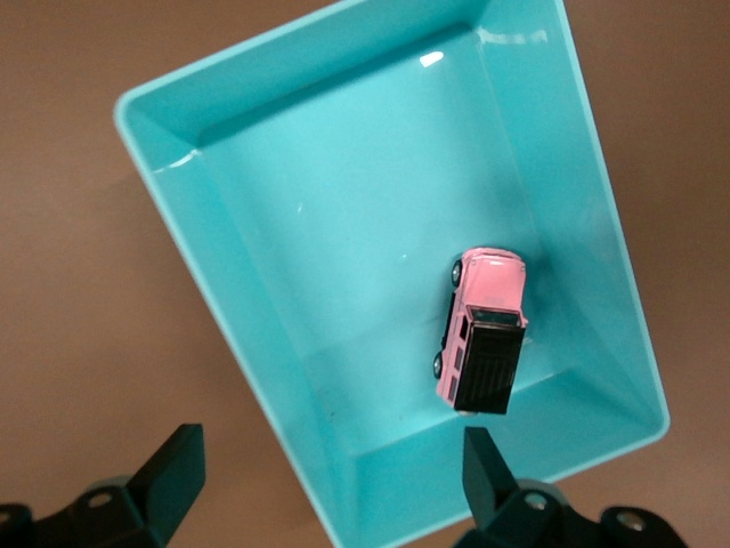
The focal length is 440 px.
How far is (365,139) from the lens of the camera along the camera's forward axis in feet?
0.976

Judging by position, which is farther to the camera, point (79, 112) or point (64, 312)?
point (64, 312)

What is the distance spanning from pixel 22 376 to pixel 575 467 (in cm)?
38.4

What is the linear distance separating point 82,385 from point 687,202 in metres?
0.471

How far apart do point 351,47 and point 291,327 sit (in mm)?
187

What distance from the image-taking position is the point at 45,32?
275 millimetres

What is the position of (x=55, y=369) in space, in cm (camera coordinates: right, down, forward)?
(-22.9, 6.9, 32.1)

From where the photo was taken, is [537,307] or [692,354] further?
[692,354]

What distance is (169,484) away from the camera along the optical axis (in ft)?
0.404

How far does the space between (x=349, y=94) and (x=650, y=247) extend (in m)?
0.253

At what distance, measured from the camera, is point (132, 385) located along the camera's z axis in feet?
1.072

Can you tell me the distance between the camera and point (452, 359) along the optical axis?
0.295 meters

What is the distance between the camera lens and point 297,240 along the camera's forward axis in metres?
0.310

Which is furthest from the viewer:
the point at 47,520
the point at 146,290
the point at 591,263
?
the point at 146,290

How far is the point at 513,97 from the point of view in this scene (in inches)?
10.82

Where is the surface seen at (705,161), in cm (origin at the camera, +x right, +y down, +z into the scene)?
(24.8, -8.4, 32.1)

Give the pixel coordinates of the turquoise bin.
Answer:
(228, 274)

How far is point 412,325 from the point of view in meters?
0.328

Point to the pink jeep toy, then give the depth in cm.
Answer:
(480, 331), 26.8 cm
